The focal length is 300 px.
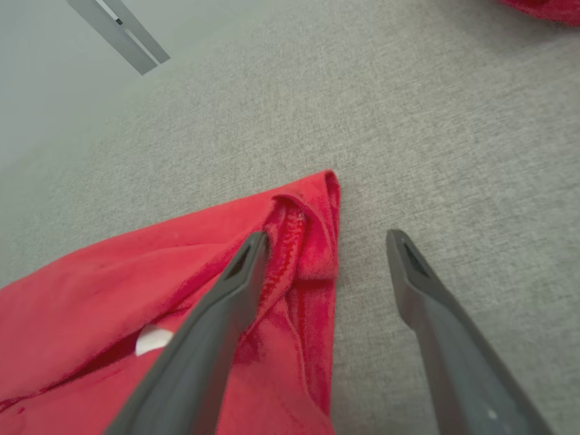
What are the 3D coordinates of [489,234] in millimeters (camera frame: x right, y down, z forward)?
(70, 6, 99)

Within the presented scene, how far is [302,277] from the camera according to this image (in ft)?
0.39

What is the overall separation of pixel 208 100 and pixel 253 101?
5.0 cm

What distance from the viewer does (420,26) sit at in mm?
163

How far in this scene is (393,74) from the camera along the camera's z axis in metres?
0.15

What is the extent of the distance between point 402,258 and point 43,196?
333 millimetres

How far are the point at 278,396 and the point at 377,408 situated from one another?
0.109 ft

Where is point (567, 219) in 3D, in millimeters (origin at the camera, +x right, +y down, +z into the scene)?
(91, 1, 89)

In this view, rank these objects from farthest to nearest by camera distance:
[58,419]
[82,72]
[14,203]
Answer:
[82,72]
[14,203]
[58,419]

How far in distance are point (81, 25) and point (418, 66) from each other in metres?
0.70

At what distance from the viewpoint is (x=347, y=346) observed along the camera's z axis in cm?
10.6

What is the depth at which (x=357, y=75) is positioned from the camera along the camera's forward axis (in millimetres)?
166

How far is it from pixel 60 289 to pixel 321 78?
188 mm

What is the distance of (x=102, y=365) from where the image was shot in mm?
142

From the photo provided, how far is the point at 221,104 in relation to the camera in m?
0.22

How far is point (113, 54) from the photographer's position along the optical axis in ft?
2.09

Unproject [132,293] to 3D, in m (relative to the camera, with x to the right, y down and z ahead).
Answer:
(-0.072, 0.035, 0.143)

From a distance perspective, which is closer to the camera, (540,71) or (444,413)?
(444,413)

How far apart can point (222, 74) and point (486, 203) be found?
0.713 ft

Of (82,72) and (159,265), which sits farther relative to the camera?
(82,72)

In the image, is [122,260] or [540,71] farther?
[122,260]

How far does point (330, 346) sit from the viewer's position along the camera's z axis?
0.355 feet

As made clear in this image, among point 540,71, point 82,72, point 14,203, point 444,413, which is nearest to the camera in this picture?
point 444,413
